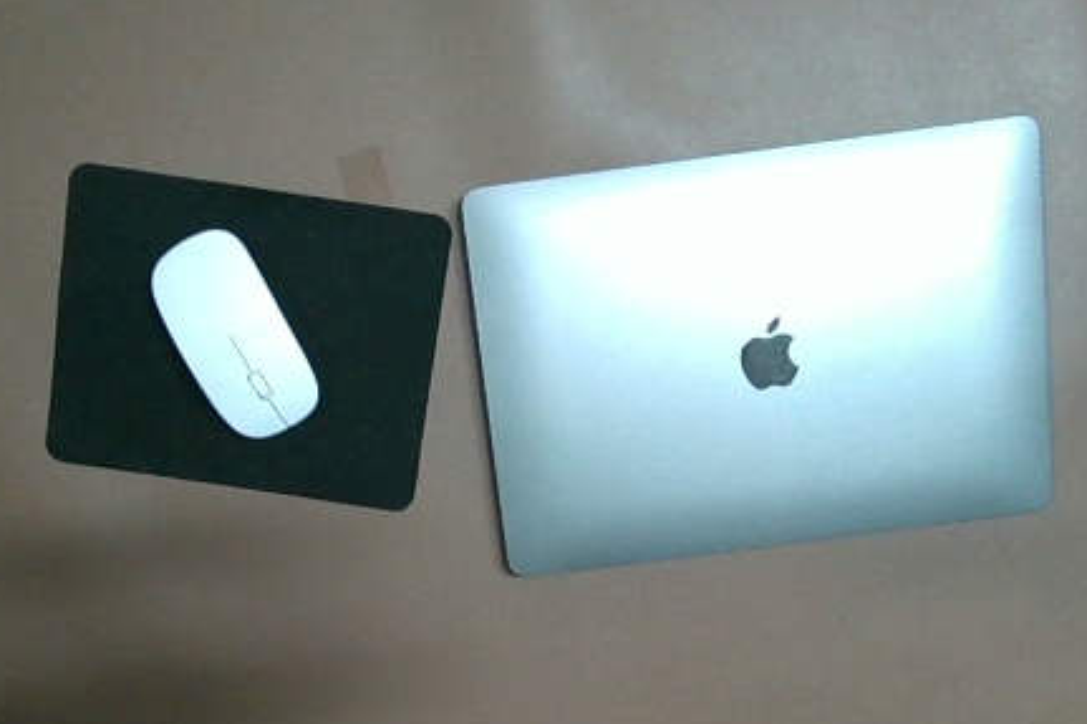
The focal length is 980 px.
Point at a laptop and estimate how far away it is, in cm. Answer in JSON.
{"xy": [783, 346], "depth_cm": 52.3}
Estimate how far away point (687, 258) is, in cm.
51.5
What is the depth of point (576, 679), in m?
0.562
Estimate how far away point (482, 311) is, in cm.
52.1
